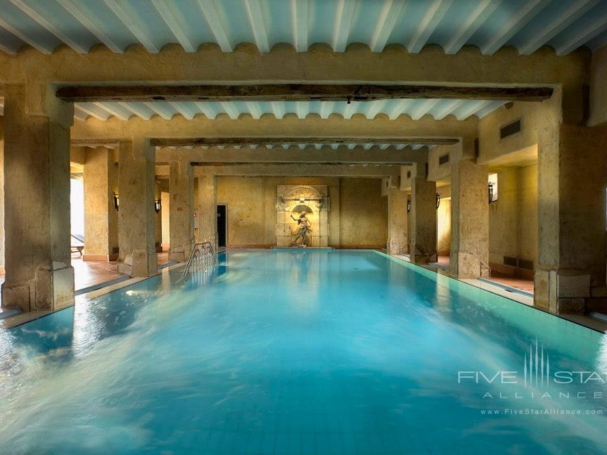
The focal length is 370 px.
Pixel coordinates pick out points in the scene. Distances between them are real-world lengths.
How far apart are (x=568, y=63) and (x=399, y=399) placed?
18.0 feet

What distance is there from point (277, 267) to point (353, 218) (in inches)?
396

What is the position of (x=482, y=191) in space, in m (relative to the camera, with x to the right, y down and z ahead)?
(4.41, -0.89, 9.15)

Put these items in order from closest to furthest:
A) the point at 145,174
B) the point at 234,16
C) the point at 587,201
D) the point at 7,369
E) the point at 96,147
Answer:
the point at 7,369 < the point at 234,16 < the point at 587,201 < the point at 145,174 < the point at 96,147

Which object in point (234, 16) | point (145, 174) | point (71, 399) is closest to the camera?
point (71, 399)

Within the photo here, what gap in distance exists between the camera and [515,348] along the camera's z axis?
4370mm

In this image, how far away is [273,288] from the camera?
834cm

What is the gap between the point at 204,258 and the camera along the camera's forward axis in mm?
13106

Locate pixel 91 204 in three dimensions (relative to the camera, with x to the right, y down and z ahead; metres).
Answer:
(-7.69, -0.82, 13.42)

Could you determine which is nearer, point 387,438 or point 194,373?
point 387,438

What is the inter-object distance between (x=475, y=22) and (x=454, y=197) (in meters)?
5.37

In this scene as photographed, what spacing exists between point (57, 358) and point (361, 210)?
18.4m

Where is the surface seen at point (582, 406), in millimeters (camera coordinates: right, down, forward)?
(2268, 1454, 3016)

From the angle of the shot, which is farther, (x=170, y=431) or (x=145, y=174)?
(x=145, y=174)

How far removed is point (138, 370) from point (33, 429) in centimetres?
110

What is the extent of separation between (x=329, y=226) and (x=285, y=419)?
1831 cm

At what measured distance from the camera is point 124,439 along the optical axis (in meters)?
2.57

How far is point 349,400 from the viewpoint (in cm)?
313

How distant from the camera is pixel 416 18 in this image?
184 inches

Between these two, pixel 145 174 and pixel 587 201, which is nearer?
pixel 587 201

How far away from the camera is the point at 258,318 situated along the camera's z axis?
5785 millimetres

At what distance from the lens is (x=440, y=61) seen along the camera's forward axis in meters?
5.49

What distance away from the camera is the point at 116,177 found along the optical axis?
13492 millimetres
